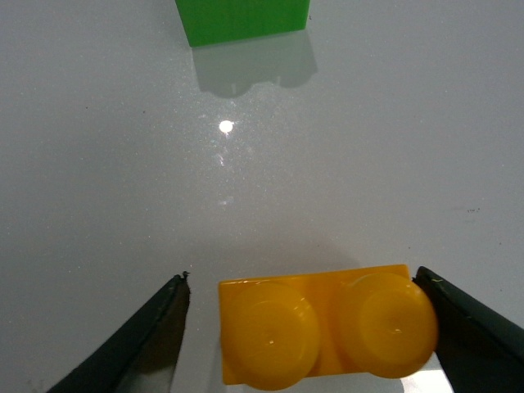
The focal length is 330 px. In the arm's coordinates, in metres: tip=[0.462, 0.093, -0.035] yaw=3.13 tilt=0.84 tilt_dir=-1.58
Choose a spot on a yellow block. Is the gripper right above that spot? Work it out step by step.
Yellow block: pixel (323, 323)
Going straight down, the gripper lands at: (290, 269)
Gap right in the image: about 0.009 m
Gap up in the image: about -0.016 m
Image right, in the arm's axes = (cos(yaw), sin(yaw)) = (cos(3.13), sin(3.13)) = (-1.000, 0.012)
Image up, in the arm's axes = (-sin(yaw), cos(yaw)) = (-0.012, -1.000)
Move = gap right * image right + gap up * image up = 0.009 * (-1.000, 0.012) + (-0.016) * (-0.012, -1.000) = (-0.009, 0.016) m
New position = tip + move = (0.462, 0.093) + (-0.009, 0.016) = (0.453, 0.109) m
Distance to move = sqrt((-0.009)^2 + 0.016^2) = 0.018 m
Lined up (within 0.02 m)? 0.018 < 0.02, so yes
